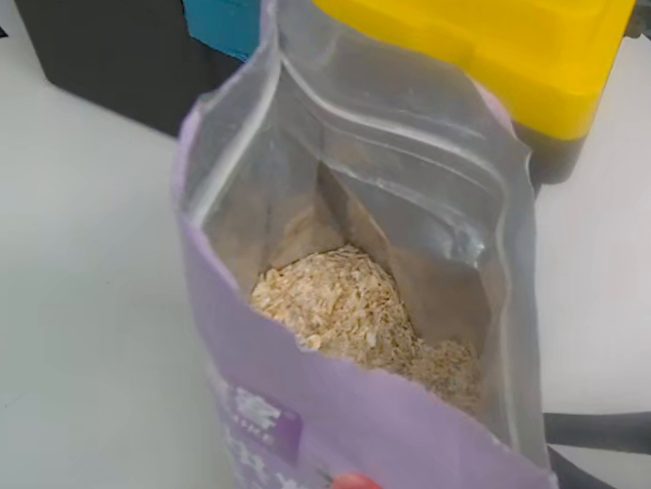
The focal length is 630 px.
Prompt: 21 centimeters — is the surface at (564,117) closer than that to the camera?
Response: no

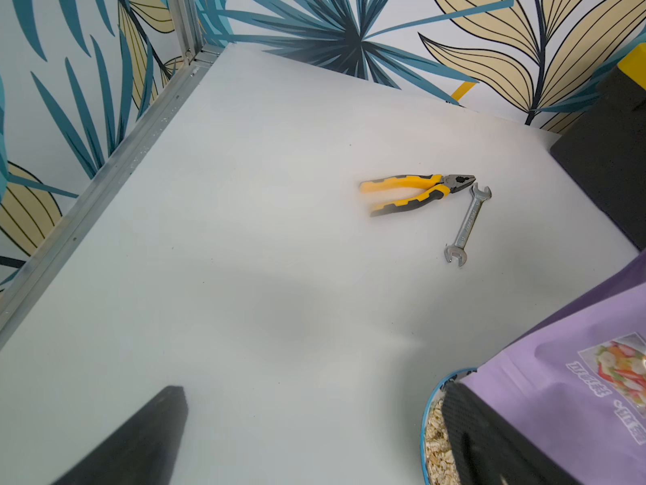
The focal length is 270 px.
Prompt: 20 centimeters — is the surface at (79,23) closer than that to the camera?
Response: no

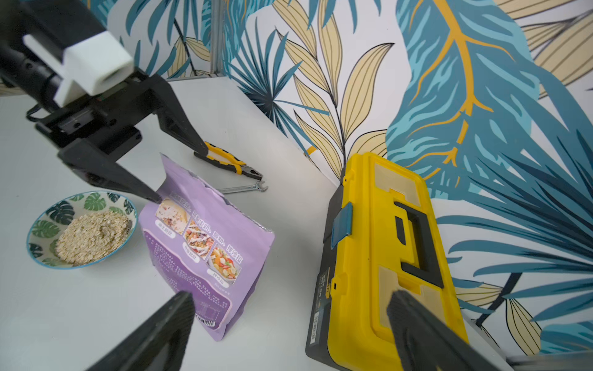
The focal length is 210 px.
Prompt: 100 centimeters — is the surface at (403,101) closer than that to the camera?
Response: yes

